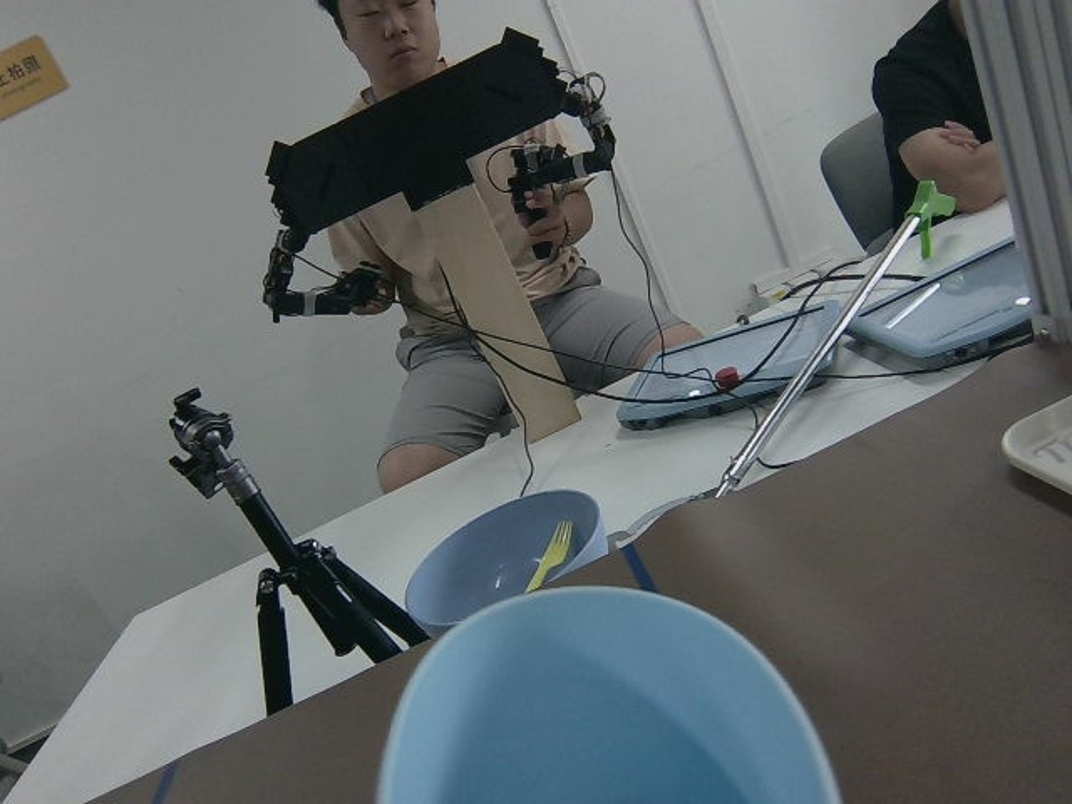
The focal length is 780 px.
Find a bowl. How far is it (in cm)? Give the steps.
Pixel: (486, 561)
Edge pixels: (406, 600), (598, 508)
Size in the image = √((598 − 406)² + (600 − 508)²) = 213 px
True size ≈ 19.4 cm
Distance = focal length × true size / size in the image = 780 × 19.4 / 213 = 71.0 cm
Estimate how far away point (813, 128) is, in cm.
249.1
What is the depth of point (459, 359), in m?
1.540
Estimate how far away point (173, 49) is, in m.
2.136
